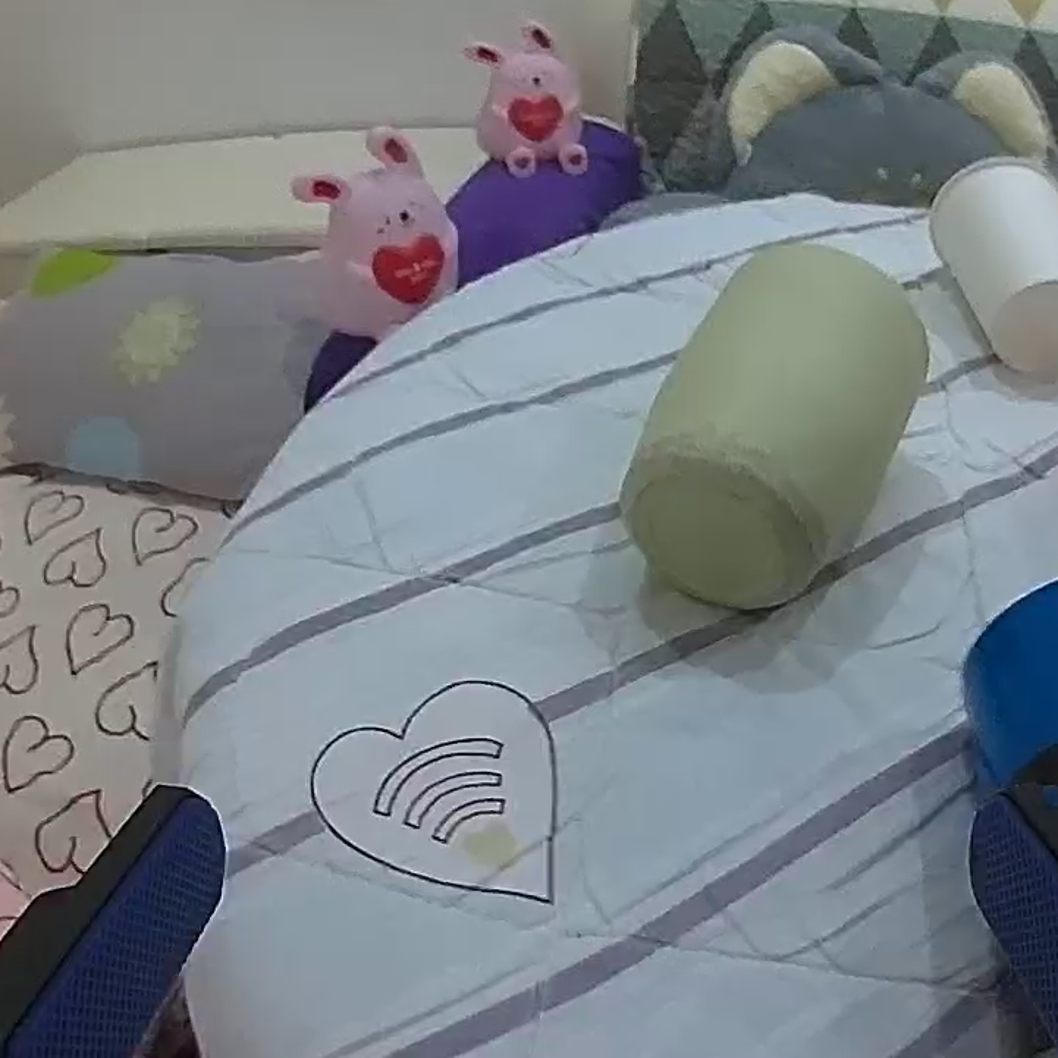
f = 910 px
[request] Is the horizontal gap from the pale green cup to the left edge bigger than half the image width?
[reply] yes
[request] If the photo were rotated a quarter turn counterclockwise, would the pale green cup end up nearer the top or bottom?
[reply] top
